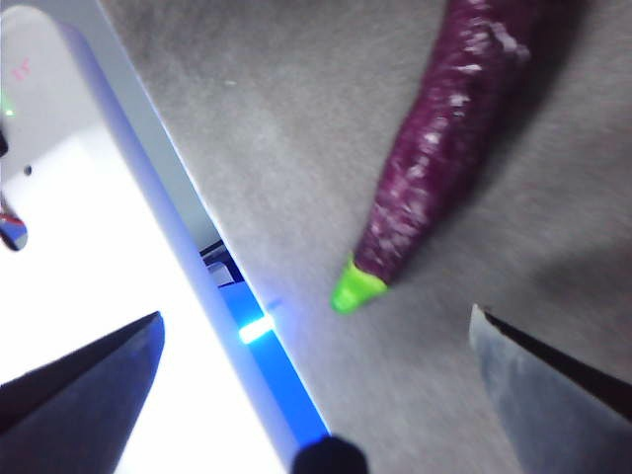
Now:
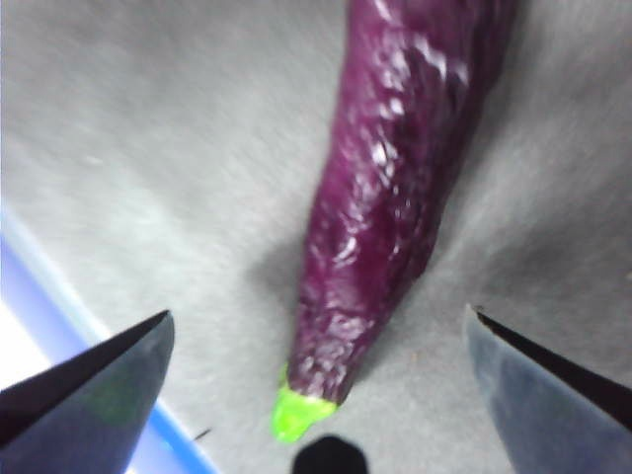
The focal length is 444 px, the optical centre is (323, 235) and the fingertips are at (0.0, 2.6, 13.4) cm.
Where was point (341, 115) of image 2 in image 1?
[432, 67]
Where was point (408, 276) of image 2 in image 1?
[457, 195]
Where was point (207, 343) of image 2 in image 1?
[291, 236]
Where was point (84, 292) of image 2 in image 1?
[205, 182]
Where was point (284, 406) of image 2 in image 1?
[346, 282]
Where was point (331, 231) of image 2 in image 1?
[410, 151]
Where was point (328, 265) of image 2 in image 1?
[403, 175]
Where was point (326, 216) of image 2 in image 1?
[408, 141]
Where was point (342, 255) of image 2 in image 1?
[415, 167]
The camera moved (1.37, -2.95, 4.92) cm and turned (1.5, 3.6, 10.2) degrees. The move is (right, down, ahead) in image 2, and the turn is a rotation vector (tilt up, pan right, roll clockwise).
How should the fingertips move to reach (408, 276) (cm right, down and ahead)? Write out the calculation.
Match in image 1: (457, 195)
Lens distortion: small
With the camera's turn undone = (457, 195) rotated by (-1.5, -3.6, -10.2) degrees = (419, 187)
Shift in y = 187 - 276 = -89 px
Pixels from centre = 187 - 235 = -48 px
Depth = (focal length * move down - pixels from centre * move ahead) / shift = (444 * (-2.95) - (-48) * 4.92) / (-89) = (-1309.8 - (-236.16)) / (-89) = -1073.64 / (-89) = 12.1 cm
Right of the camera = (x - centre x) * depth / focal length = (408 - 323) * 12.1 / 444 = 2.3 cm
Down from the camera = (y - centre y) * depth / focal length = (276 - 235) * 12.1 / 444 = 1.1 cm
From the fingertips = (right, down, depth) - fingertips = (2.3, 1.1, 12.1) - (0.0, 2.6, 13.4) = (2.3, -1.5, -1.3) cm
Would the fingertips close on that exact spot? no
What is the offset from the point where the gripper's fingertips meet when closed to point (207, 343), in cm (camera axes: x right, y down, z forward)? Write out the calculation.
Match in image 1: (291, 236)
Lens distortion: small
With the camera's turn undone = (291, 236) rotated by (-1.5, -3.6, -10.2) degrees = (265, 256)
Shift in y = 256 - 343 = -87 px
Pixels from centre = 256 - 235 = 21 px
Depth = (focal length * move down - pixels from centre * move ahead) / shift = (444 * (-2.95) - 21 * 4.92) / (-87) = (-1309.8 - 103.32) / (-87) = -1413.12 / (-87) = 16.2 cm
Right of the camera = (x - centre x) * depth / focal length = (207 - 323) * 16.2 / 444 = -4.2 cm
Down from the camera = (y - centre y) * depth / focal length = (343 - 235) * 16.2 / 444 = 3.9 cm
From the fingertips = (right, down, depth) - fingertips = (-4.2, 3.9, 16.2) - (0.0, 2.6, 13.4) = (-4.2, 1.3, 2.8) cm
Would the fingertips close on that exact spot? no
